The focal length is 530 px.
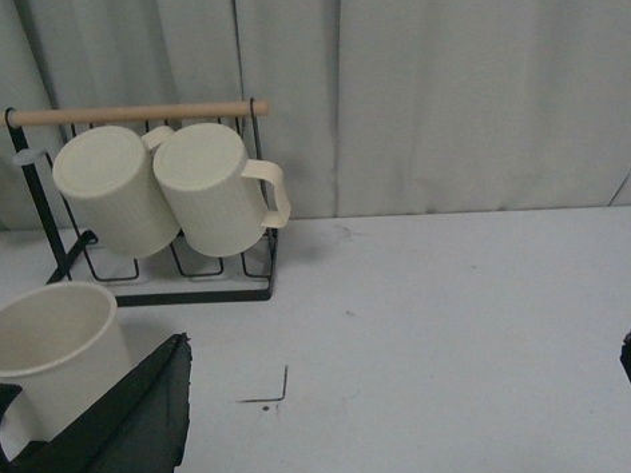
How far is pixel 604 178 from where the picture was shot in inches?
23.62

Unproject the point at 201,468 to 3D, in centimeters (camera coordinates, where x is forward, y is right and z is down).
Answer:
(37.7, -7.9, 16.1)

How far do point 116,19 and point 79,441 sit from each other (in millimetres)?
500

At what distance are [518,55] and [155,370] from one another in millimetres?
516

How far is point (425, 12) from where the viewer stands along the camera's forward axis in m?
0.479

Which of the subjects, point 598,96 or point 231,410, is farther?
point 598,96

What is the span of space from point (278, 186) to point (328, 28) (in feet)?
0.553

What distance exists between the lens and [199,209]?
43.9 cm

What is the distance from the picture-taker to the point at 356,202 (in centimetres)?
63.2

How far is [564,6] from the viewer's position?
0.477 metres

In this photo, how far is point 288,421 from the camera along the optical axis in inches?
15.96

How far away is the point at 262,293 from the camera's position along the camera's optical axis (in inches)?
20.73

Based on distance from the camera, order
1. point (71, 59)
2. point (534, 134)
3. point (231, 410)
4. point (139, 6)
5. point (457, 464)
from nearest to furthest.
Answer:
point (457, 464) < point (231, 410) < point (139, 6) < point (71, 59) < point (534, 134)

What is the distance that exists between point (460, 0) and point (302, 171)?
0.240 meters

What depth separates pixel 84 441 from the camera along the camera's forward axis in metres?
0.074

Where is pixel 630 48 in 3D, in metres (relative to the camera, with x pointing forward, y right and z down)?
(0.495, 0.308, -0.184)

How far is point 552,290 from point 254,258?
1.006 feet

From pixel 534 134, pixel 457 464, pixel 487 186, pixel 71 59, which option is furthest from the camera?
pixel 487 186

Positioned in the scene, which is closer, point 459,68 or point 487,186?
point 459,68

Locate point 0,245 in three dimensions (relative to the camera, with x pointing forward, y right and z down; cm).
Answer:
(64.2, -36.9, 1.0)

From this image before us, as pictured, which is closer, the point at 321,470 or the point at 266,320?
the point at 321,470

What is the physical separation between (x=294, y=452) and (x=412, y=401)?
0.322ft

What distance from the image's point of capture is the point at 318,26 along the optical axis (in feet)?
1.615
